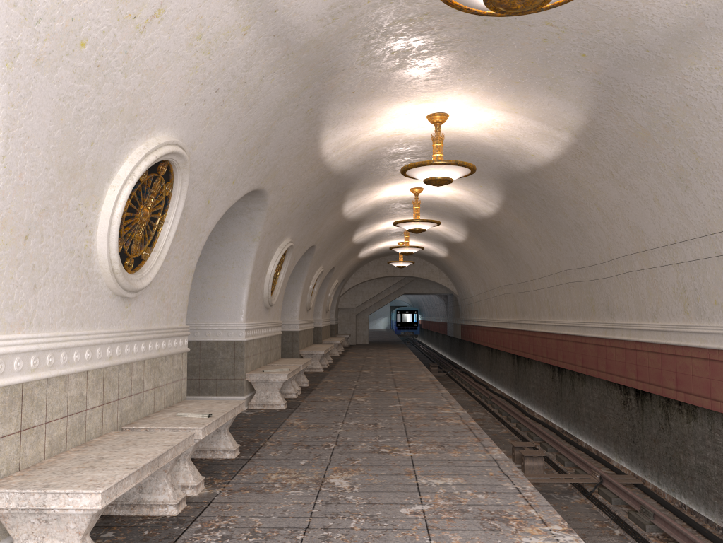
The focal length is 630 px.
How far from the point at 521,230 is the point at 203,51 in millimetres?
9718

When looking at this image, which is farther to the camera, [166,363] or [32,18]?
[166,363]

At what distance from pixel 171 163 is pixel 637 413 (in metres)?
7.58

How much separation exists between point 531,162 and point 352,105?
343cm

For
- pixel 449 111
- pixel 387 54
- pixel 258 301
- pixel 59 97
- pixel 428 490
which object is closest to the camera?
pixel 59 97

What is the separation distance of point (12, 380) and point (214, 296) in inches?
227

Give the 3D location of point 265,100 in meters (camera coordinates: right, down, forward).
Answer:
(-0.87, -1.55, 5.67)

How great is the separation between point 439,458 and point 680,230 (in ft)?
12.7

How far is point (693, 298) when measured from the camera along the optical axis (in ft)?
23.7

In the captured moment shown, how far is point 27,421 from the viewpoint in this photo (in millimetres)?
3424

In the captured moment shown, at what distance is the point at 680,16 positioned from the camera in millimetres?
4788

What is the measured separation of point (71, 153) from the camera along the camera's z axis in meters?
3.52

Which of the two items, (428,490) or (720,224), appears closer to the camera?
(428,490)

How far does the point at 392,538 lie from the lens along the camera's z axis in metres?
3.75

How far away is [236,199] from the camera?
22.4 feet

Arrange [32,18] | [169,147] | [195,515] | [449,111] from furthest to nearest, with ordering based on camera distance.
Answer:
[449,111], [169,147], [195,515], [32,18]

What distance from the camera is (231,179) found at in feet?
20.8

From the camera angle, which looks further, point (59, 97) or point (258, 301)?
point (258, 301)

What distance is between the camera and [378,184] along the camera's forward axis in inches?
477

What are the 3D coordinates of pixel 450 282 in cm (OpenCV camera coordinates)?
(391, 48, 2742)

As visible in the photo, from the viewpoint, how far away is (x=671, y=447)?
8064mm

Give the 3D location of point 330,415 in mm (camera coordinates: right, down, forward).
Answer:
(-421, 1927, 8396)

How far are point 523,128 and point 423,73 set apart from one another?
204cm
